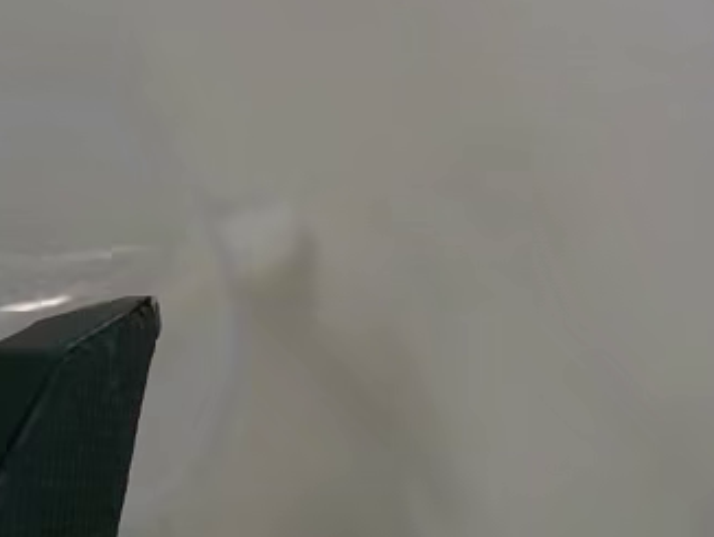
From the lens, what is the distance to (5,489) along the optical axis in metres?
0.064

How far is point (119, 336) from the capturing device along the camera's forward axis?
0.089m

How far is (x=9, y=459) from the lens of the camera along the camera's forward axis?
64mm

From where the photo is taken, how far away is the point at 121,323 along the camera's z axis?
9.1 centimetres

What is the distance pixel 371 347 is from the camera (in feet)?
0.576

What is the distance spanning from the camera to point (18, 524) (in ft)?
0.217

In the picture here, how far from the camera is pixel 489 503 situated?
6.26 inches

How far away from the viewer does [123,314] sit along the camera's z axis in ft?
0.304

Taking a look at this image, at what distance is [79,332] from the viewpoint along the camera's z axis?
0.272ft
